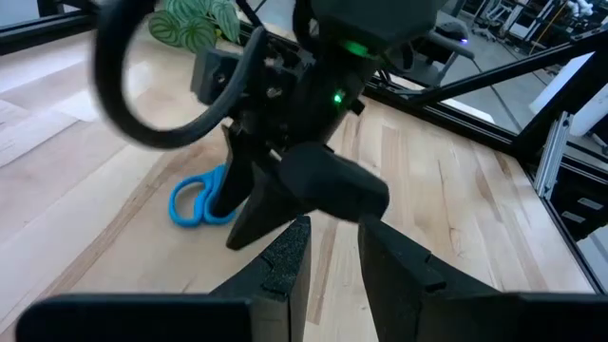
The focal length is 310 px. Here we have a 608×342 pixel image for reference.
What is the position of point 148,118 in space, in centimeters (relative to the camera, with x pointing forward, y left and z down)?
(33.2, 17.2, -6.1)

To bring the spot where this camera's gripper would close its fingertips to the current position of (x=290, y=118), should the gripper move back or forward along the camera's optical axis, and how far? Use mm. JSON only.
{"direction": "forward", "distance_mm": 96}

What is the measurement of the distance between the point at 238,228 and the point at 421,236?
20.8 centimetres

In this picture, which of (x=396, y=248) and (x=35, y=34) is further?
(x=35, y=34)

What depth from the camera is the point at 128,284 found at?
204 millimetres

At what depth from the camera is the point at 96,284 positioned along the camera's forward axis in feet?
0.65

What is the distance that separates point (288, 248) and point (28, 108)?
0.34 metres

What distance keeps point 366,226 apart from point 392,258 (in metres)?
0.02

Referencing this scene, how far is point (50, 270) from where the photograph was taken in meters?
0.20

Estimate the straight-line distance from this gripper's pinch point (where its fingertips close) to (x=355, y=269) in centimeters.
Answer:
17.8

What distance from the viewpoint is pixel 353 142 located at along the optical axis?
430 millimetres

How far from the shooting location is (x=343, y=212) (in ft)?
0.52

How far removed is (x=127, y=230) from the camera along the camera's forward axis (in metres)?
0.23

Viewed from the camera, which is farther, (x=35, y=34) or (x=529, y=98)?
(x=529, y=98)

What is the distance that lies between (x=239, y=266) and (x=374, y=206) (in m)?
0.13

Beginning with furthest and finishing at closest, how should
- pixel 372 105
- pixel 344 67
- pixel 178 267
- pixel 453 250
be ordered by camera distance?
1. pixel 372 105
2. pixel 453 250
3. pixel 178 267
4. pixel 344 67

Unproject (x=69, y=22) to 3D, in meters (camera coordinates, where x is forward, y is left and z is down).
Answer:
(0.401, 0.312, -0.200)

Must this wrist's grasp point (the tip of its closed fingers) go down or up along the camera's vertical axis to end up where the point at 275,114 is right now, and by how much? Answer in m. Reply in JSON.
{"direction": "up", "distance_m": 0.059}

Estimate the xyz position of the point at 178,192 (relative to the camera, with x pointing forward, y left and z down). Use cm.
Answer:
(27.3, 11.4, 1.6)

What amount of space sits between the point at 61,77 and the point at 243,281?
1.308 ft

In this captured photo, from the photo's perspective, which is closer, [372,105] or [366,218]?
[366,218]

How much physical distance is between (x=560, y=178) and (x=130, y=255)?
0.70 metres

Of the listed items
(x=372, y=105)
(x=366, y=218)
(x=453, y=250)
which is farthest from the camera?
(x=372, y=105)

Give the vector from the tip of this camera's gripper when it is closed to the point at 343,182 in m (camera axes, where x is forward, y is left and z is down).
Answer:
(0.041, -0.008, -0.015)

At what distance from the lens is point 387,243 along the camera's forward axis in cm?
8.1

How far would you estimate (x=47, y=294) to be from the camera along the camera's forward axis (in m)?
0.18

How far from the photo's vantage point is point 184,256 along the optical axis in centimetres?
23.1
